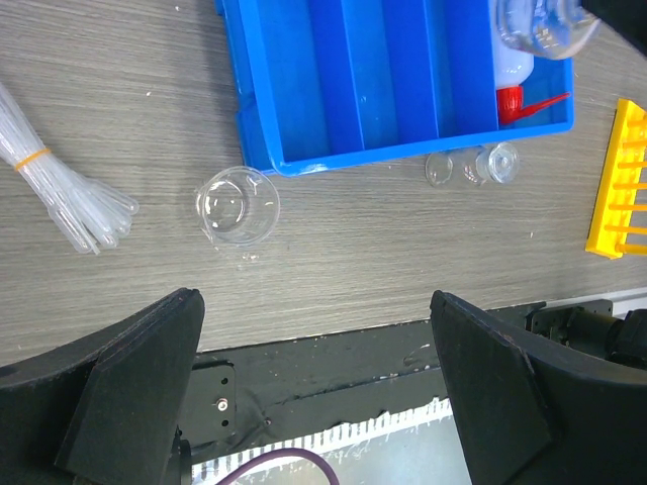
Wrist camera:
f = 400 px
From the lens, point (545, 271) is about 55.7 centimetres away.
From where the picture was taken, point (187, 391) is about 34.6 centimetres away.
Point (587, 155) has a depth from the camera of 57.4 centimetres.
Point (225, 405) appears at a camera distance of 36.4 centimetres.
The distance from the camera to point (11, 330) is 28.5 centimetres.
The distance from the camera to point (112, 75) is 29.6 centimetres.
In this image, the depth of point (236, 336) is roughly 36.3 centimetres.
